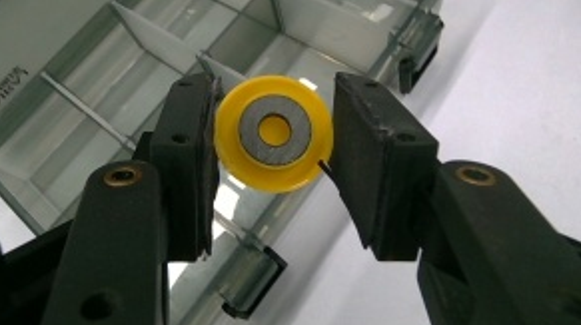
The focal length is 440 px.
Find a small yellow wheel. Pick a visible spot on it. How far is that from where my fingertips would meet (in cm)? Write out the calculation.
Where the fingertips would meet: at (284, 117), depth ~ 11.2 cm
Small yellow wheel: at (272, 134), depth ~ 9.6 cm
Ahead = object depth - fingertip depth = 9.6 - 11.2 = -1.6 cm
Right of the fingertips ~ -0.4 cm
Down from the fingertips ~ 0.4 cm
Distance = sqrt(ahead**2 + right**2 + down**2) = sqrt((-1.6)**2 + (-0.4)**2 + 0.4**2) = 1.7 cm
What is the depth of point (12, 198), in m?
0.184
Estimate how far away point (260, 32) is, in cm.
21.4
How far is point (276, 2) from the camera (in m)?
0.208
